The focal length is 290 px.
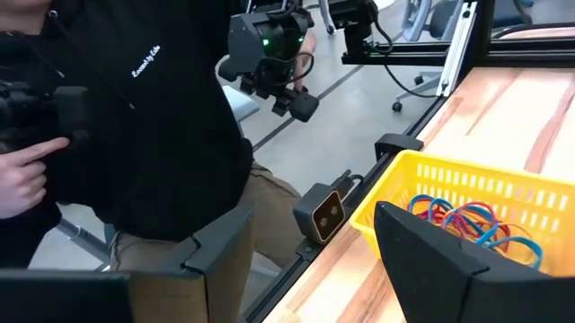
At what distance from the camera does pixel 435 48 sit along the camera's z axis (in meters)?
0.583

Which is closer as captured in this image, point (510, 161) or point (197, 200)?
point (510, 161)

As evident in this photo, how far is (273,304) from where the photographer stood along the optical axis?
0.274 meters

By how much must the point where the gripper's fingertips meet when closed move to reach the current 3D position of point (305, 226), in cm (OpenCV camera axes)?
(0.7, 4.6, 18.7)

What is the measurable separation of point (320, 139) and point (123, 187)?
5.484 ft

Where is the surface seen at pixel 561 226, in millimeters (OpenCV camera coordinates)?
(222, 52, 235)

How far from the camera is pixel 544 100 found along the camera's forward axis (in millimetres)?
391

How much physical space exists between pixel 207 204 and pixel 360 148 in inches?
56.53

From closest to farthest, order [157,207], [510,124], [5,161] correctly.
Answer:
[5,161], [510,124], [157,207]

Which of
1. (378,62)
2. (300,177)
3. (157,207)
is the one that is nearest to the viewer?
(157,207)

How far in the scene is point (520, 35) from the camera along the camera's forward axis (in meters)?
0.532

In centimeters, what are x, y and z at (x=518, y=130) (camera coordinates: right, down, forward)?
(28.8, -4.0, 36.0)

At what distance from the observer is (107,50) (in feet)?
1.203

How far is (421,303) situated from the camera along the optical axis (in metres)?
0.075

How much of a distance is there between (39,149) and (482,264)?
1.395ft

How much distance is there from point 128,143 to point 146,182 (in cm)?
6.7

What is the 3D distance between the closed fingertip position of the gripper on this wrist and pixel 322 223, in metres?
0.191

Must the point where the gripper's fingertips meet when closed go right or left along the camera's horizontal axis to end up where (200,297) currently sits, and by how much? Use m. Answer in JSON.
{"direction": "left", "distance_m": 0.028}

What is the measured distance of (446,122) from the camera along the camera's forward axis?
0.415m

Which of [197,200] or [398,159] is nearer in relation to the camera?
[398,159]

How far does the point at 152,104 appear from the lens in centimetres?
40.7

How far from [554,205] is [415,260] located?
240 millimetres

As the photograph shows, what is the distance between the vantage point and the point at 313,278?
28.3 centimetres

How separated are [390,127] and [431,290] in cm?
193.2

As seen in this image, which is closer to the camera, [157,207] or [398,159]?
[398,159]

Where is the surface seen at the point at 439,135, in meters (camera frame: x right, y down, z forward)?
(0.207, -0.036, 0.395)

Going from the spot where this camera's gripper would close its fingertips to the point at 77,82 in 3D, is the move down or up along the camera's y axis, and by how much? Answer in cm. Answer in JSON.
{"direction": "up", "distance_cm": 11.8}
